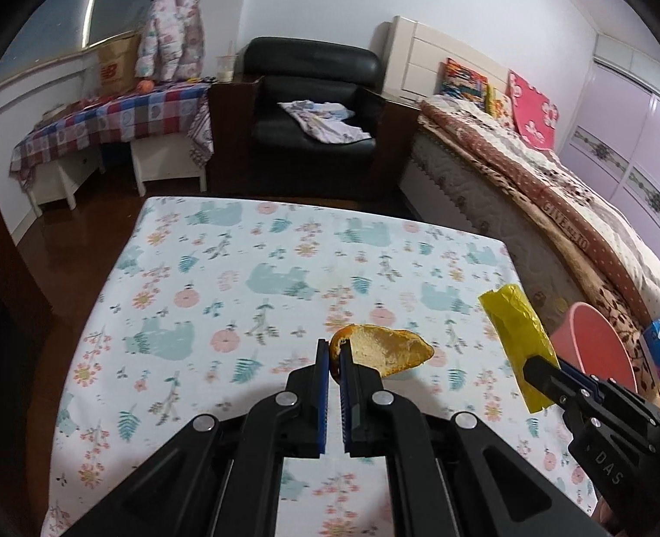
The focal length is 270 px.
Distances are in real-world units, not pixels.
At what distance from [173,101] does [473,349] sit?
4.077 ft

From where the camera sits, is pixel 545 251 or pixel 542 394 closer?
pixel 542 394

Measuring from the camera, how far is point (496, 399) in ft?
0.63

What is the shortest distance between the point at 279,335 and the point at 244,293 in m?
0.05

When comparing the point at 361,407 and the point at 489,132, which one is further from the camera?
the point at 489,132

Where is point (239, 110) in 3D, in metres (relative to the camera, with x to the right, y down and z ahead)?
(-0.358, -0.629, 0.884)

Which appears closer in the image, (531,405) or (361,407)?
(361,407)

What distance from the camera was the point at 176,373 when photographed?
16.7 centimetres

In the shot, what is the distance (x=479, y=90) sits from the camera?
1.32 m

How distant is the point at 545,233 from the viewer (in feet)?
1.74

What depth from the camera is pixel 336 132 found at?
1.03 meters

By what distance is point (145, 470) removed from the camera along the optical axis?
3.8 centimetres

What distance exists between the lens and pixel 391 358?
0.14 meters

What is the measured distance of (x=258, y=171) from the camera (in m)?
1.08

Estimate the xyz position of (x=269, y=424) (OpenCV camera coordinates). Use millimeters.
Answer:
(-17, 42, 62)

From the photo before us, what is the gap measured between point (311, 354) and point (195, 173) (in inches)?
47.46

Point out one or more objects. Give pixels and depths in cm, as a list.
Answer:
- orange peel (388, 348): 13.9 cm

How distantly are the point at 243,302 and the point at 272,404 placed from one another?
0.545 ft
